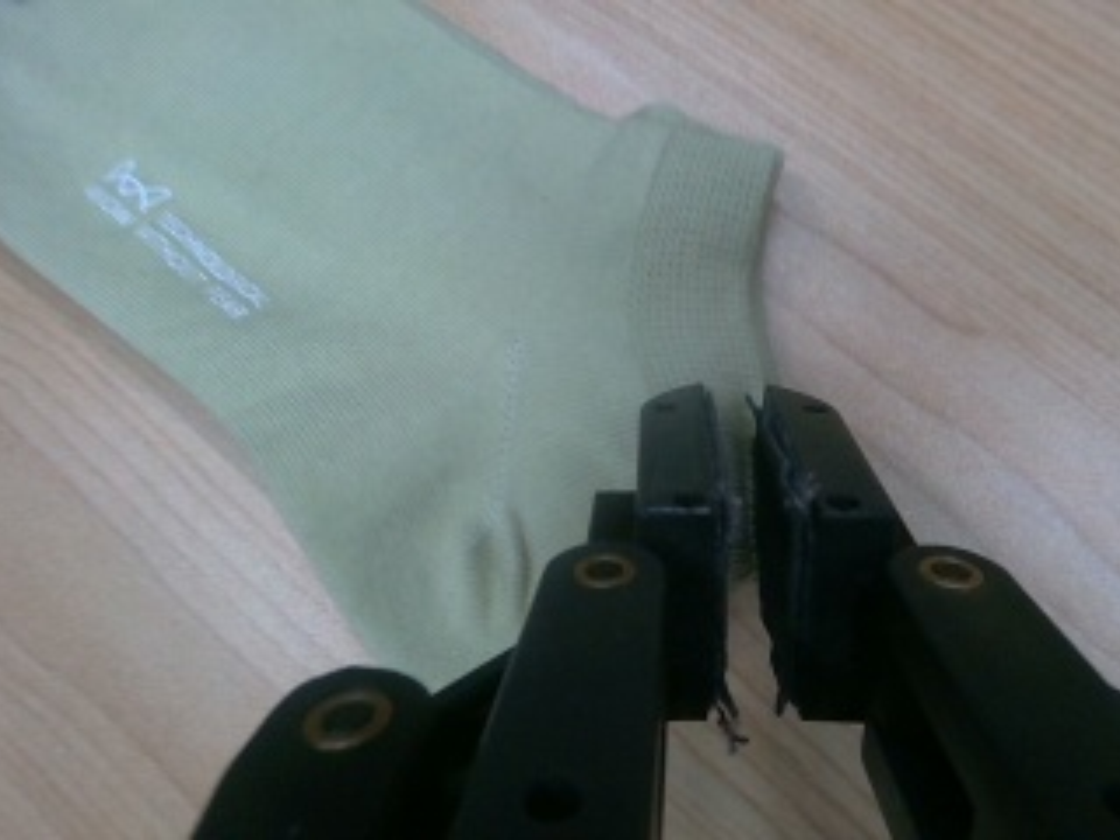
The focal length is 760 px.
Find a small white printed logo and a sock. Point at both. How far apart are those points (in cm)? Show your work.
Small white printed logo: pixel (124, 197), depth ≈ 13.0 cm
Sock: pixel (425, 260), depth ≈ 13.0 cm
Gap across the image ≈ 5.3 cm
Depth gap = 13.0 - 13.0 = 0.0 cm
Distance = √(gap across the image² + depth gap²) = √(5.3² + 0.0²) = 5.3 cm
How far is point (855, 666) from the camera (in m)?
0.080
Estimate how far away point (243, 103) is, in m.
0.134
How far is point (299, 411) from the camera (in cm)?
12.2
